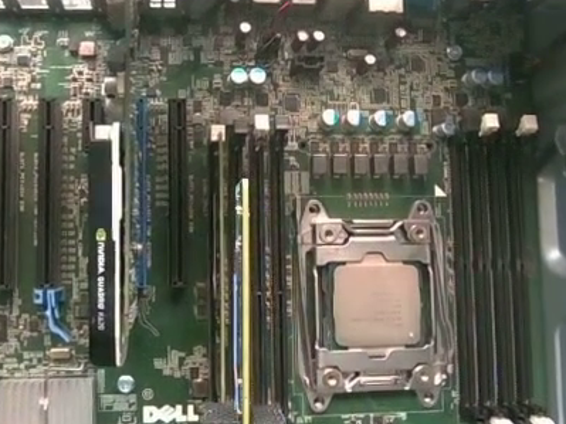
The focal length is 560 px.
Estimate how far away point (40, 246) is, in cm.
26.4
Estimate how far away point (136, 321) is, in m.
0.270
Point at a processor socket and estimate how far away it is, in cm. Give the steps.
Pixel: (373, 302)
Edge pixels: (374, 255), (379, 346)
Span in the image = √((379 − 374)² + (346 − 255)²) = 91 px
Real span ≈ 4.4 cm
Depth = focal length × real span / span in the image = 560 × 4.4 / 91 = 27.1 cm
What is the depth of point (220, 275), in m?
0.272
